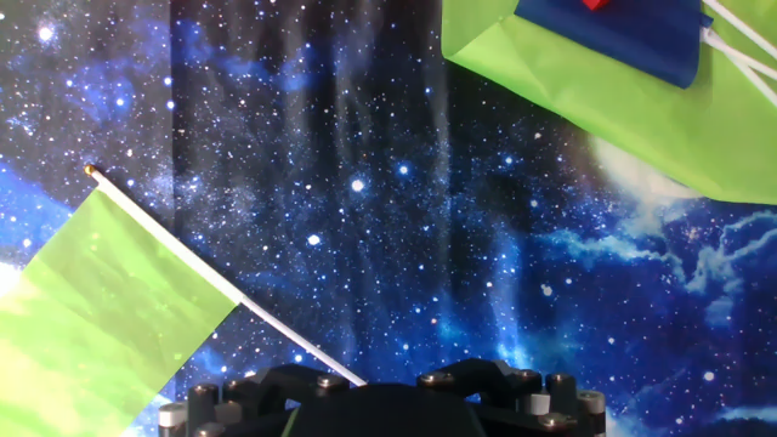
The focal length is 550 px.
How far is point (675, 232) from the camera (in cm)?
42.4
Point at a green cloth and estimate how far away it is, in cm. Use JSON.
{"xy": [112, 311], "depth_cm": 41.7}
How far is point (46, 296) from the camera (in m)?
0.416
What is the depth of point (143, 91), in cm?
41.8
